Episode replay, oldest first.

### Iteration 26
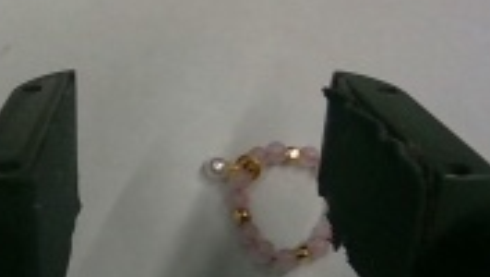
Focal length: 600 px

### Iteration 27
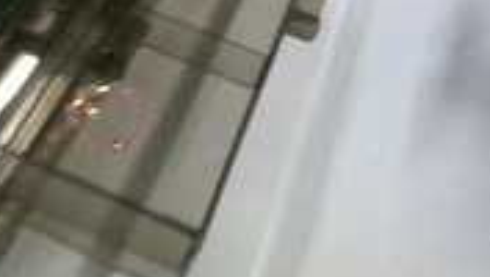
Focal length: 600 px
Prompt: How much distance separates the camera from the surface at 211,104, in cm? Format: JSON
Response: {"value_cm": 29}

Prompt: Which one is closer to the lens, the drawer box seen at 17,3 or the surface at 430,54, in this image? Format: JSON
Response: {"value": "drawer box seen at 17,3"}

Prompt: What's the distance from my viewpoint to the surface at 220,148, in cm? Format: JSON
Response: {"value_cm": 28}

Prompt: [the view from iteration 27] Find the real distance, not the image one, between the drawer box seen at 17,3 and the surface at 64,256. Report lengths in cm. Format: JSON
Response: {"value_cm": 11}

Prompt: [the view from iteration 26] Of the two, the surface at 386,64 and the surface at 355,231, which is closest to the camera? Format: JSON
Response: {"value": "surface at 355,231"}

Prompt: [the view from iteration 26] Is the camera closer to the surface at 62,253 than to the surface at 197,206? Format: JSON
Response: {"value": true}

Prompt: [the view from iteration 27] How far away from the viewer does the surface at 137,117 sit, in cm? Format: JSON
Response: {"value_cm": 28}

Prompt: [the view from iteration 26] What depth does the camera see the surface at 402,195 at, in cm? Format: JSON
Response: {"value_cm": 8}

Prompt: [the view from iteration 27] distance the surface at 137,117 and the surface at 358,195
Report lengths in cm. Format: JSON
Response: {"value_cm": 11}

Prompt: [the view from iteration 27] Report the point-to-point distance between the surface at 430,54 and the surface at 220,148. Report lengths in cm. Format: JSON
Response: {"value_cm": 13}

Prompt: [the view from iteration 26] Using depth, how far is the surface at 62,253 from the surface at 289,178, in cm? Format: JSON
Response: {"value_cm": 6}

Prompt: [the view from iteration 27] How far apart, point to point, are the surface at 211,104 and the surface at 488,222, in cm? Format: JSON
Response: {"value_cm": 13}

